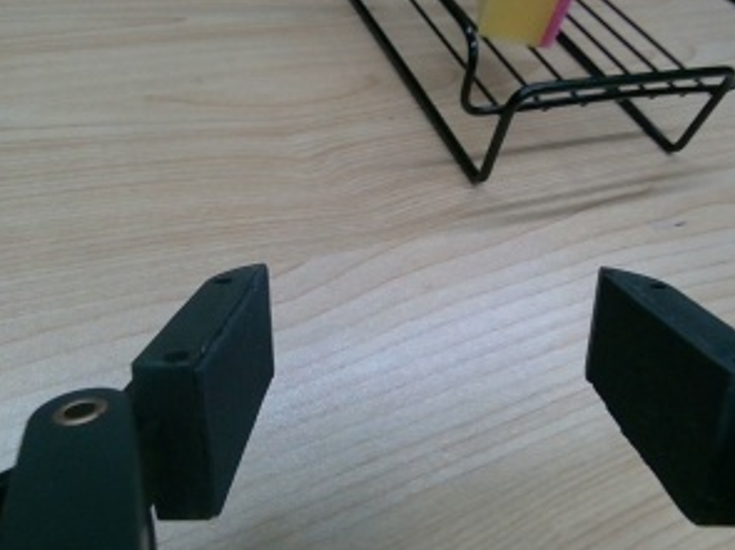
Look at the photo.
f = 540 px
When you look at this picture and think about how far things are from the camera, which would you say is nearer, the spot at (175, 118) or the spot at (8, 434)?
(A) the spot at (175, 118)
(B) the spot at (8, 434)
B
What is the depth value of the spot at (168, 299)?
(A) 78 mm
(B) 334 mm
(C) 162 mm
C
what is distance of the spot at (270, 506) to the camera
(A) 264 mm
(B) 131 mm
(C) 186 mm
B
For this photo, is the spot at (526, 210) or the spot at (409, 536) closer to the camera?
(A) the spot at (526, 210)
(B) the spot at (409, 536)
B
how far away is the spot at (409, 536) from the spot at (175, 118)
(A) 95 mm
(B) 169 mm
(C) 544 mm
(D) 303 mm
B
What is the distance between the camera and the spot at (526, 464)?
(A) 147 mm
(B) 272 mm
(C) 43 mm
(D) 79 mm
A
